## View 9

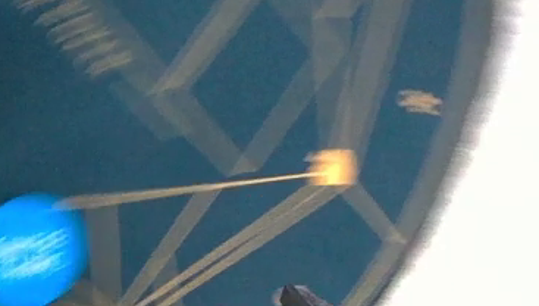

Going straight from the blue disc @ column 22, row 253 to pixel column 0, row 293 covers 0.8 inches.
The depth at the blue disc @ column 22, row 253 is 10.1 inches.
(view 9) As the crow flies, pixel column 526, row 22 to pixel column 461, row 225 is 5.8 inches.
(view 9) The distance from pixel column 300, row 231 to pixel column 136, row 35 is 5.6 inches.
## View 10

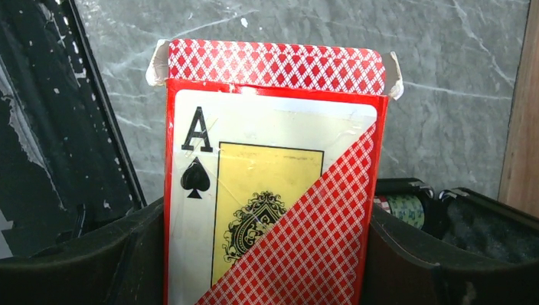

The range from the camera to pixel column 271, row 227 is 4.0 inches.
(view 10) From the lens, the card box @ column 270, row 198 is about 3.9 inches away.
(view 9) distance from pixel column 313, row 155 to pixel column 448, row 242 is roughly 5.4 inches
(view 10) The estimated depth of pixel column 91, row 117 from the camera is 11.9 inches.
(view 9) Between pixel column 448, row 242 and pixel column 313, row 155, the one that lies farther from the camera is pixel column 448, row 242.
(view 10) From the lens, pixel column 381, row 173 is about 14.1 inches away.
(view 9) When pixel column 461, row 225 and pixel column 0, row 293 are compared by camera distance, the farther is pixel column 461, row 225.
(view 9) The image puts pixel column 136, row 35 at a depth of 11.8 inches.
